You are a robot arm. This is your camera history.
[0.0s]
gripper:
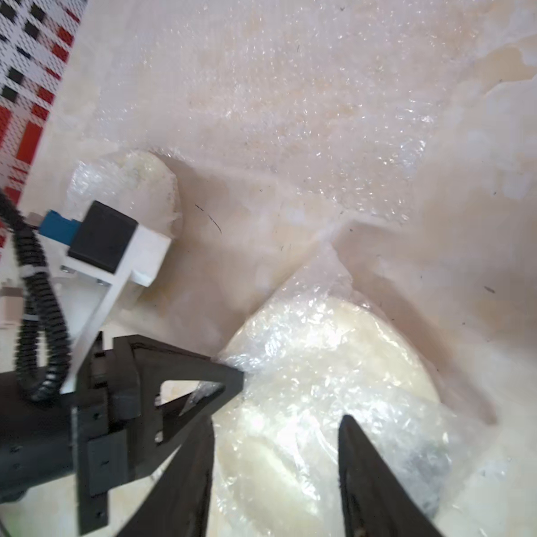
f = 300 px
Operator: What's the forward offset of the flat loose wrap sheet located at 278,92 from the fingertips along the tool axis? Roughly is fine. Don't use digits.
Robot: ten inches
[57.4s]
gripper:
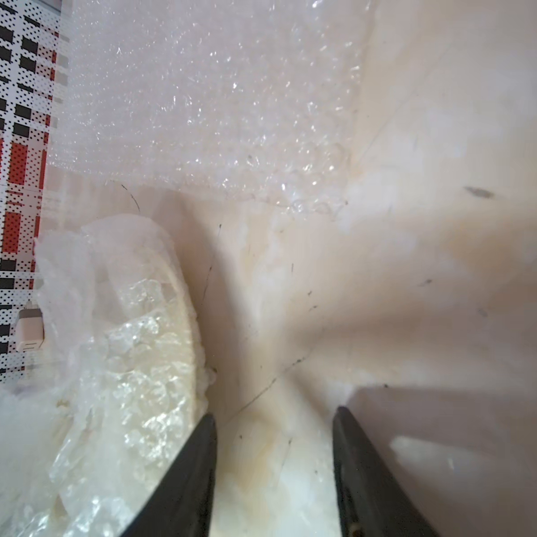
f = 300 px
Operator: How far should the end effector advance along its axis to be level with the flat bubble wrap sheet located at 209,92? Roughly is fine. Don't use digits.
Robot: five inches
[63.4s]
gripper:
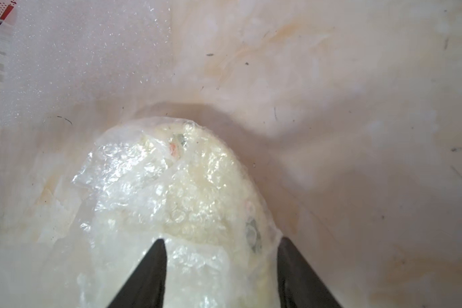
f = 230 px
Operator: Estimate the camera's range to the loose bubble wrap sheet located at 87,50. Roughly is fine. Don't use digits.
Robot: eleven inches
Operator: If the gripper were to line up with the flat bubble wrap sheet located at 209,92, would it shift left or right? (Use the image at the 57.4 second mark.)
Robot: left
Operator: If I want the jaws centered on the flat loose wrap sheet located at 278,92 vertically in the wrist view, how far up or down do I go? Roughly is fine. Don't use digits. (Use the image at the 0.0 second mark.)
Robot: four inches up
